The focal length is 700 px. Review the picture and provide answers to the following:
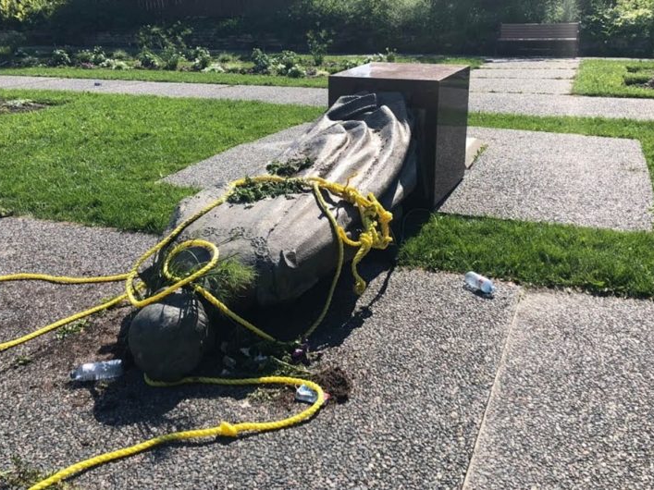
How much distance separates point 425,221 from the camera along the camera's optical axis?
570cm

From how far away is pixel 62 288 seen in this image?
4.68m

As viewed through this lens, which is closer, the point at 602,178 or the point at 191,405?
the point at 191,405

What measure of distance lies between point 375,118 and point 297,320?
78.7 inches

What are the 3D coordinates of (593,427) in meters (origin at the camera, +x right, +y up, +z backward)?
(1.17, -0.80, -3.09)

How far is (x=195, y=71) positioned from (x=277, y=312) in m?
13.5

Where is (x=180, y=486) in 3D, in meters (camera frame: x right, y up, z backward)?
(-0.58, -0.96, -2.79)

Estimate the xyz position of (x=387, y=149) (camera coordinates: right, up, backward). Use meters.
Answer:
(0.42, 0.68, -4.95)

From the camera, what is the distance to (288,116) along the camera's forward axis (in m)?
10.2

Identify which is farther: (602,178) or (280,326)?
(602,178)

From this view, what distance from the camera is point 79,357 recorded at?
3.77 m

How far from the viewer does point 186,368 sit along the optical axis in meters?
3.43

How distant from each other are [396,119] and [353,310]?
5.81 ft

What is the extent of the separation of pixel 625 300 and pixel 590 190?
2409 millimetres

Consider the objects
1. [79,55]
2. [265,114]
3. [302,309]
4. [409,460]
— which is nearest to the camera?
[409,460]

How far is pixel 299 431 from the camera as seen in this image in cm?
312

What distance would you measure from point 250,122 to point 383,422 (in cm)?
728

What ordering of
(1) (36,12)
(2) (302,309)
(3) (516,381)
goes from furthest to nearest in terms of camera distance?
(1) (36,12) → (2) (302,309) → (3) (516,381)

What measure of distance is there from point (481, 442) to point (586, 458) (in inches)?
16.6

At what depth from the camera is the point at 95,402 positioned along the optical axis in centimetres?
335

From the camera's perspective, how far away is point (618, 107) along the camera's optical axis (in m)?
10.7

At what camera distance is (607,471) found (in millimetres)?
2819
